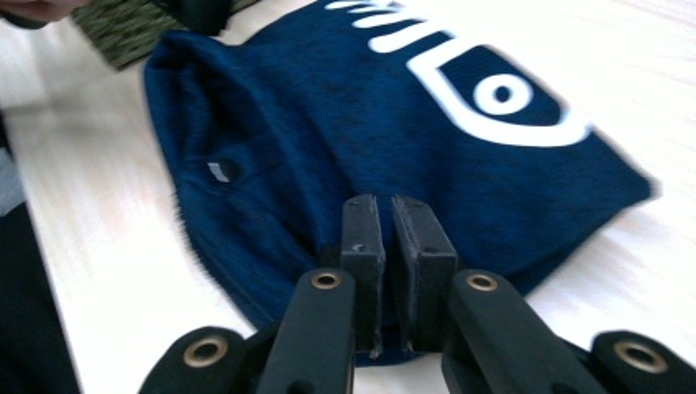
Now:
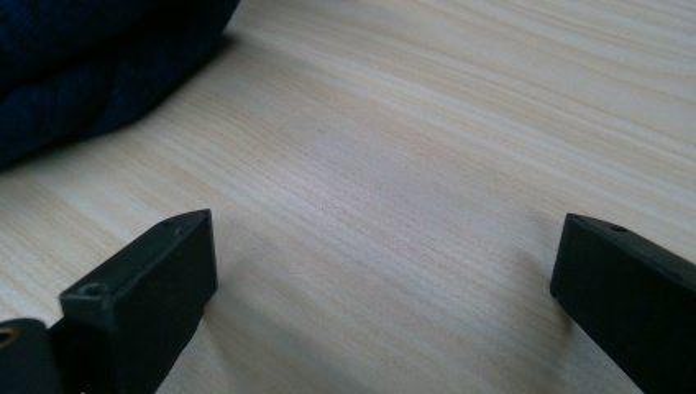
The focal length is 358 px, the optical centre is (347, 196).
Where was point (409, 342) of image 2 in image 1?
out of view
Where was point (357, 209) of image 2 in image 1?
out of view
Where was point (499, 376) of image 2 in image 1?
out of view
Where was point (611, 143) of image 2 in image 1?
out of view
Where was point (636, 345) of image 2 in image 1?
on the gripper
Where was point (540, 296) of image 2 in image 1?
out of view
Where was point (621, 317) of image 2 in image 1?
on the gripper
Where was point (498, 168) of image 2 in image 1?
out of view
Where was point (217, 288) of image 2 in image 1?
out of view
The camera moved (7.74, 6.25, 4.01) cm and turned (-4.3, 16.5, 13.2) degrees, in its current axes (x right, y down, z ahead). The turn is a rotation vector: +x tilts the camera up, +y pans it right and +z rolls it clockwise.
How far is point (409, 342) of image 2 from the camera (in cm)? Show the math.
Match in image 1: out of view, so can't triangulate
Depth ≈ 9.2 cm
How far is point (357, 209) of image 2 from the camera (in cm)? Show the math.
Match in image 1: out of view, so can't triangulate
Depth ≈ 10.9 cm
